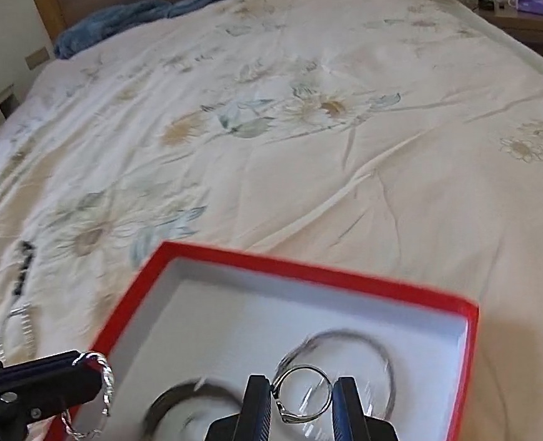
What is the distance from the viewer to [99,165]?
20.17 inches

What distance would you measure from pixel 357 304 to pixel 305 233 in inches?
3.07

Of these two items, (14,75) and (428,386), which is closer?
(428,386)

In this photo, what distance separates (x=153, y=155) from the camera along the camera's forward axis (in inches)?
18.44

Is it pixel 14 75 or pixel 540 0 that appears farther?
pixel 14 75

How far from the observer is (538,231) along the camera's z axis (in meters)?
0.21

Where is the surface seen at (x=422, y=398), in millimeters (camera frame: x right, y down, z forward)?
(80, 92, 176)

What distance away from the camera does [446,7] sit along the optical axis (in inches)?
36.99

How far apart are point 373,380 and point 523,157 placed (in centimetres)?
23.1

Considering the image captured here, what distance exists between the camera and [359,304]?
21.5 centimetres

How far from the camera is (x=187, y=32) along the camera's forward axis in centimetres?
106.5

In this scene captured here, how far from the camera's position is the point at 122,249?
333 mm

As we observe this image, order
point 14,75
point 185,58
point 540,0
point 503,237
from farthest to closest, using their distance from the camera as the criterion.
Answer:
point 14,75
point 540,0
point 185,58
point 503,237

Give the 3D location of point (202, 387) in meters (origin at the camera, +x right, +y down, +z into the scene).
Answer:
(-0.043, 0.099, 0.214)

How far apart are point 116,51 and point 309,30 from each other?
0.77 meters

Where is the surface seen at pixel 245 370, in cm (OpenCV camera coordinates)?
(-1.6, 8.8, 21.6)

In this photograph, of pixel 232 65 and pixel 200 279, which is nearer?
pixel 200 279

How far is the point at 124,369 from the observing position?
23.3cm

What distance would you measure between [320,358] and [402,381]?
49 millimetres

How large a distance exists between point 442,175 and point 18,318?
1.334 feet

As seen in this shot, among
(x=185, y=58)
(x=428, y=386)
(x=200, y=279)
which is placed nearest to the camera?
(x=428, y=386)

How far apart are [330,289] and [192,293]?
106 millimetres

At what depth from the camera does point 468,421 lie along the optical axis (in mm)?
154
